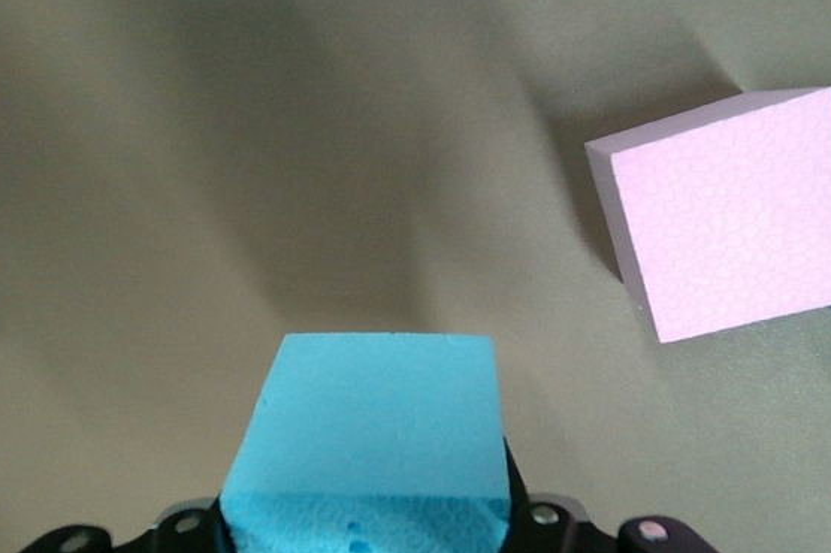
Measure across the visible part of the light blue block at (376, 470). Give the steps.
Physical size: about 5.6 cm
Opposite edges: (230, 470), (505, 470)
Apparent size = 505 - 230 = 275 px
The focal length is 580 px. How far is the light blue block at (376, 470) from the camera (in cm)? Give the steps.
Distance = focal length * physical size / apparent size = 580 * 5.6 / 275 = 11.8 cm
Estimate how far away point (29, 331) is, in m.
0.289
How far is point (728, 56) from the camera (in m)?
0.206
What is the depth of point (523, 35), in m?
0.216
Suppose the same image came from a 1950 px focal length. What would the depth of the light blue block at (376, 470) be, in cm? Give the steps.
Distance = focal length * physical size / apparent size = 1950 * 5.6 / 275 = 39.7 cm
